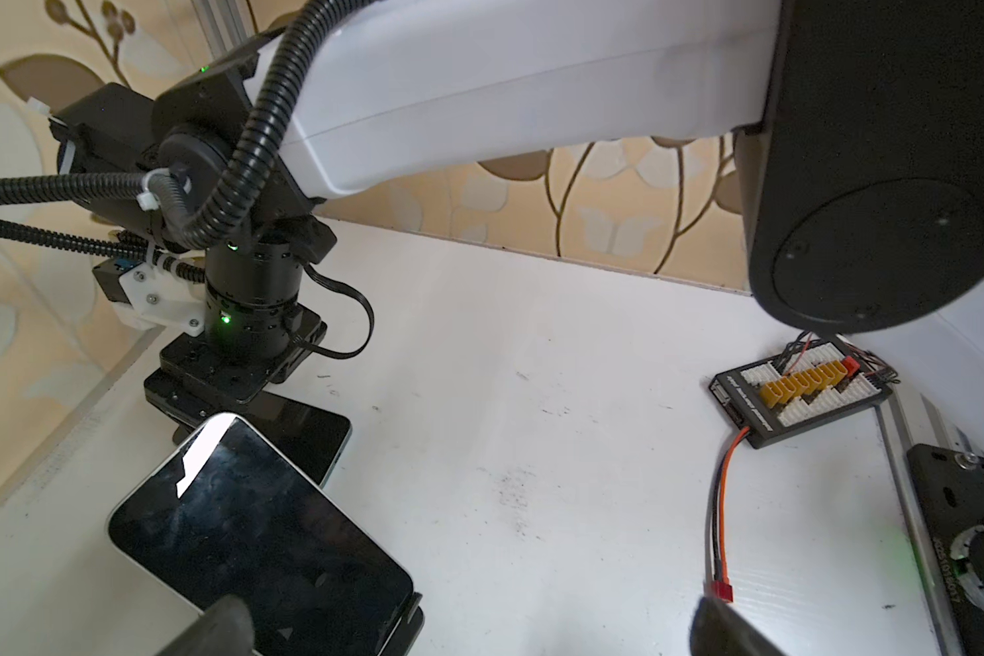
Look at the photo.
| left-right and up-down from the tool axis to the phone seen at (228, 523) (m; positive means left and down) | 0.116, 0.070 |
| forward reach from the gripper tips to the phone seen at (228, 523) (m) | 0.095 |
